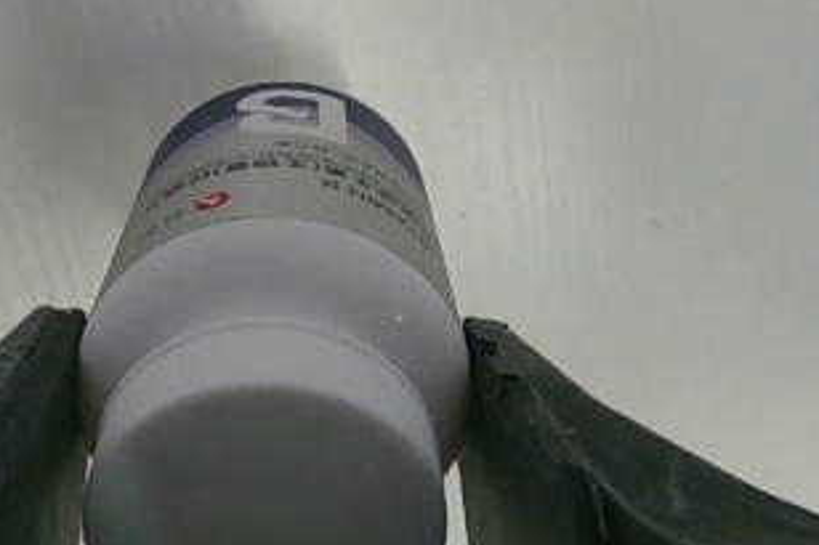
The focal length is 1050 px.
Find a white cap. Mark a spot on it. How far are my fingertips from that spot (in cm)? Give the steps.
Where the fingertips would meet: at (274, 341), depth ≈ 14.9 cm
White cap: at (261, 514), depth ≈ 10.7 cm
Forward = object depth - fingertip depth = 10.7 - 14.9 = -4.2 cm
Right of the fingertips ≈ 0.0 cm
Down from the fingertips ≈ 1.3 cm
Total distance = √(forward² + right² + down²) = √((-4.2)² + 0.0² + 1.3²) = 4.4 cm
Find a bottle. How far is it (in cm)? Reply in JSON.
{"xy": [275, 346], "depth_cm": 10.6}
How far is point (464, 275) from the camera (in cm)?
22.5
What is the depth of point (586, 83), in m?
0.22
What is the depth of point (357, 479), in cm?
10.6
